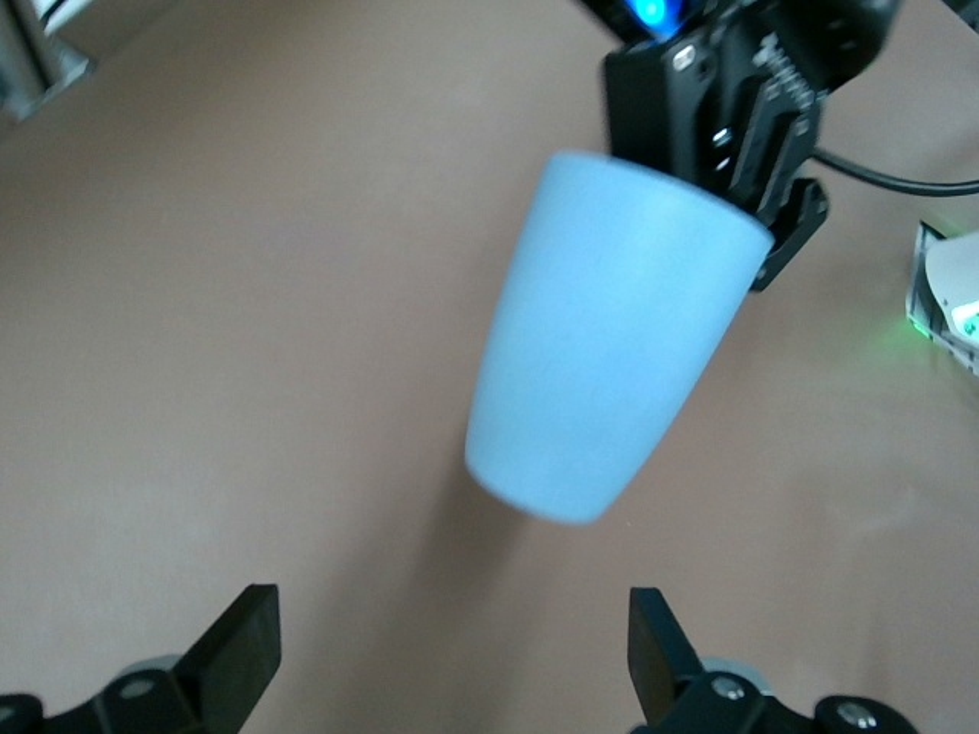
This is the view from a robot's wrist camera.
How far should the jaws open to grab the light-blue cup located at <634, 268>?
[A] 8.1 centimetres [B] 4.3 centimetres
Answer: [A]
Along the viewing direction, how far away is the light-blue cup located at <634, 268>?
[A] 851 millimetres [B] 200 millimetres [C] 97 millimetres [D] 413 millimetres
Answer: [B]
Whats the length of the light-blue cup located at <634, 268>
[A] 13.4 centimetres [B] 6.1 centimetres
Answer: [A]
